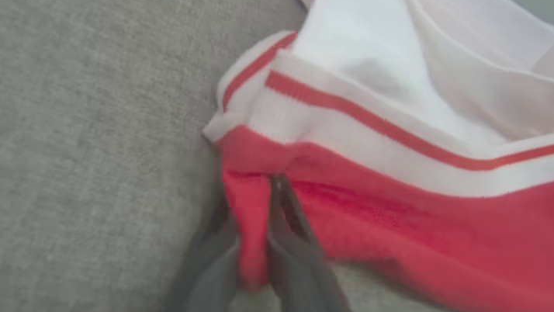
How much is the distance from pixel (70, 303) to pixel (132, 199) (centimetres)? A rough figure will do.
2
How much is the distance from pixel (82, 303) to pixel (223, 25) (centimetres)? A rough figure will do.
8
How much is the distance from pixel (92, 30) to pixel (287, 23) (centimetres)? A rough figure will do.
7
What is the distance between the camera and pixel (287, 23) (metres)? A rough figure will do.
0.13
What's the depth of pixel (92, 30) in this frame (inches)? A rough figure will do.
4
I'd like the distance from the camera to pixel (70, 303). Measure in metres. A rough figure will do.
0.07
